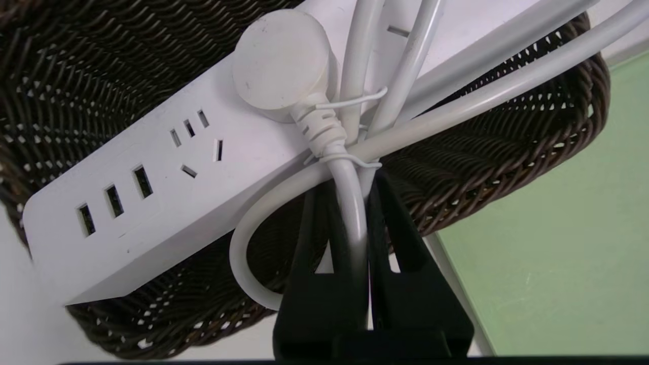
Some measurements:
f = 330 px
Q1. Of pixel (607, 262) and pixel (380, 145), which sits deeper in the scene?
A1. Pixel (607, 262)

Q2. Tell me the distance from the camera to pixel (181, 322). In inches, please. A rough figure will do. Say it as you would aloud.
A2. Six inches

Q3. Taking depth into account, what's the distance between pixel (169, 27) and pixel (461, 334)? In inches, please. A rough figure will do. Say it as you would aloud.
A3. Nine inches

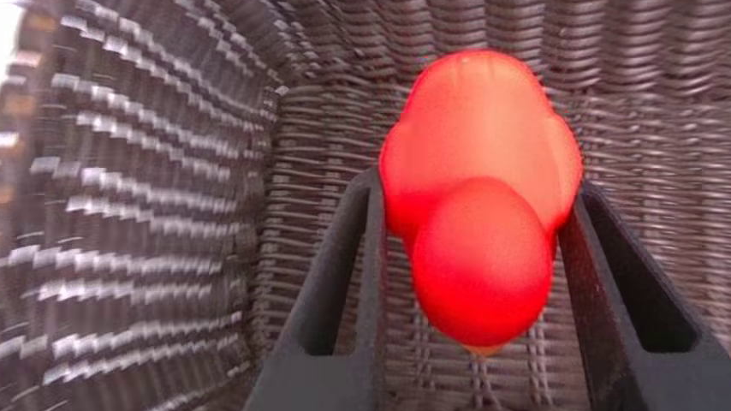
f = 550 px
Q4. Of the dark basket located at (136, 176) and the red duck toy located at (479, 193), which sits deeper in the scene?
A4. The dark basket

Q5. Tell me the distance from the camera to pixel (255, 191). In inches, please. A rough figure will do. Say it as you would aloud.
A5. Nine inches

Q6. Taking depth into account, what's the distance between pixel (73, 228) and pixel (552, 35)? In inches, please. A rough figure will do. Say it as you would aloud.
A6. Six inches

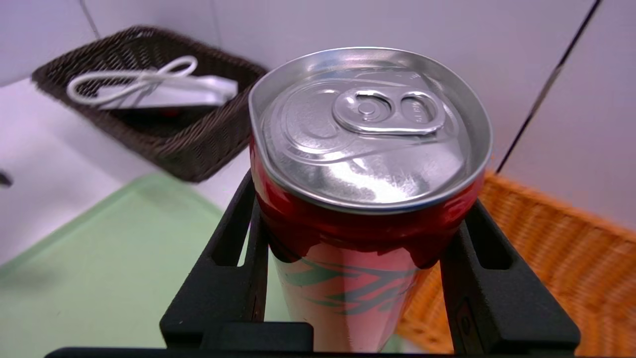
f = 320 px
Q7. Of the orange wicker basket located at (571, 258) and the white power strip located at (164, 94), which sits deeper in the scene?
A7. The white power strip

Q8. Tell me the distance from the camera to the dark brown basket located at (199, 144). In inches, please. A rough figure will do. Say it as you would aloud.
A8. Fifteen inches

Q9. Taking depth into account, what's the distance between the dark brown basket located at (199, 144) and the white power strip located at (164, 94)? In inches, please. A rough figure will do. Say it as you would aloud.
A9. Four inches

